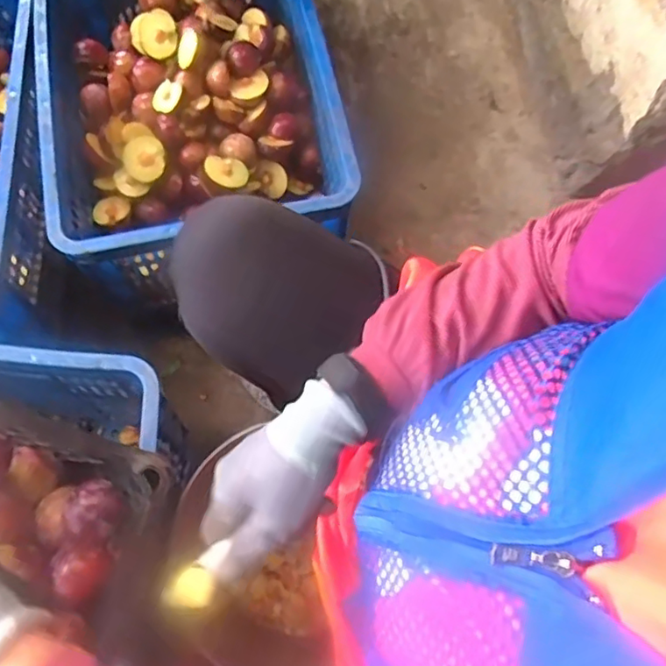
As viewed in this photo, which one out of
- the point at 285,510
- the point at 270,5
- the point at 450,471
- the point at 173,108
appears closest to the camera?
the point at 450,471

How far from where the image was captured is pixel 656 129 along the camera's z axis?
862 mm

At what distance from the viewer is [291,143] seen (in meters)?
0.835

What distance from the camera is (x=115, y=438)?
585 mm

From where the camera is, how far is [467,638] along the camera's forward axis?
272mm

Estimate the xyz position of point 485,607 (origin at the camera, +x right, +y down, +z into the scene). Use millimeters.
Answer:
(67, 121, 267)

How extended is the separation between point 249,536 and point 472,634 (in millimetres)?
164

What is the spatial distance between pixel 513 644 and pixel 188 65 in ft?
2.552

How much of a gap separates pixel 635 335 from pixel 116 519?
0.438 meters

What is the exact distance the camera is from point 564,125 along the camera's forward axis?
3.314 feet

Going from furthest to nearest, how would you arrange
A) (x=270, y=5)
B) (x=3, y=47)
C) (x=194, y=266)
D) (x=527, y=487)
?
(x=270, y=5), (x=3, y=47), (x=194, y=266), (x=527, y=487)

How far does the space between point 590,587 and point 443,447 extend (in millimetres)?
110

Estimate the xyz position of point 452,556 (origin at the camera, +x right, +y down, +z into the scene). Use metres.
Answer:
(0.057, 0.107, 0.288)

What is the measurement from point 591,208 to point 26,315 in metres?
0.676

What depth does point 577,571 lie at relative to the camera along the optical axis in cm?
23.2

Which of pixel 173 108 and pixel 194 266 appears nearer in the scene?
pixel 194 266

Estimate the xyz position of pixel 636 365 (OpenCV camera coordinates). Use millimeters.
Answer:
(126, 13, 250)

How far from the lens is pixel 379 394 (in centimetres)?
39.9

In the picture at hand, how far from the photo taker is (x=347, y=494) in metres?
0.515

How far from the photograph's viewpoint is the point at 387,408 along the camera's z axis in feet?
1.323

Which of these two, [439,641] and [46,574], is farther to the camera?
[46,574]

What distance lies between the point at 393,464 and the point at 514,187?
80.9cm

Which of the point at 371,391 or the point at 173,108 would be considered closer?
the point at 371,391
